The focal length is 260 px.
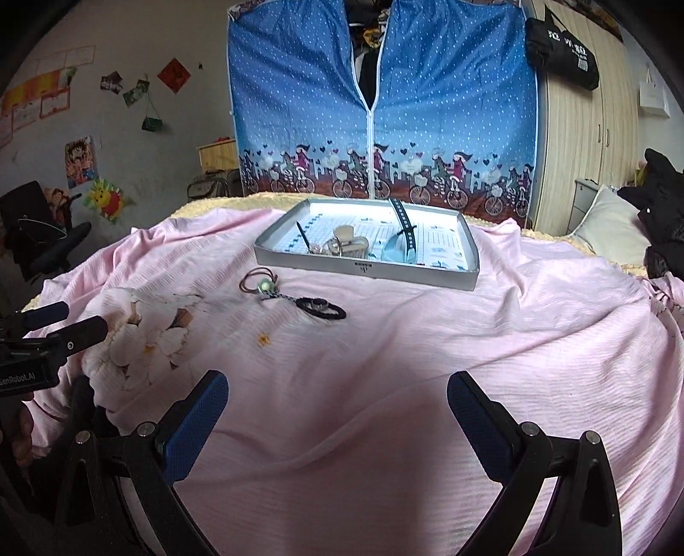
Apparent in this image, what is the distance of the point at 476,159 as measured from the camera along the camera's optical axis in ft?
2.918

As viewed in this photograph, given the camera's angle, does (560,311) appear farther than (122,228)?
No

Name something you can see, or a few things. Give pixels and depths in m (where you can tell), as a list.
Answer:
- thin dark stick (302,234): 0.487 m
- pillow (611,227)
- black hair tie (321,309)
- shallow grey tray (362,271): 0.364 m
- pink bedspread (470,342): 0.238 m
- office chair (39,231)

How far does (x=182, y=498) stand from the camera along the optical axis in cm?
11.9

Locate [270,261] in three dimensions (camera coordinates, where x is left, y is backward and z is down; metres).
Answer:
(0.106, -0.404, -0.058)

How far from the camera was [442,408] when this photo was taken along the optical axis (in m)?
0.178

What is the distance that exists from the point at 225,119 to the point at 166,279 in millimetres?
2864

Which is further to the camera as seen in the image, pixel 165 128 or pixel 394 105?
pixel 165 128

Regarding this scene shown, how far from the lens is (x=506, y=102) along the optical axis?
0.689 meters

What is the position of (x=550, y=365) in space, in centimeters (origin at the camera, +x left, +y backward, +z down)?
(-21.2, -19.3, 6.7)

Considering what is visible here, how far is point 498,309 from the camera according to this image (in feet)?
0.952

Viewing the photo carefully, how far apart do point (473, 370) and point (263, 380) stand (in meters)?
0.179

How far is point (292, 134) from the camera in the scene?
108.6 cm

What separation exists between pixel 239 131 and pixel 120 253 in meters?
1.143

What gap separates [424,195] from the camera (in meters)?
1.063

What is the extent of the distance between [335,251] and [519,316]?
0.266 metres

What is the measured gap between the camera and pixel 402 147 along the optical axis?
970 millimetres

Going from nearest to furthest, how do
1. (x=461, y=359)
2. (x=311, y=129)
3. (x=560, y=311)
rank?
(x=461, y=359), (x=560, y=311), (x=311, y=129)
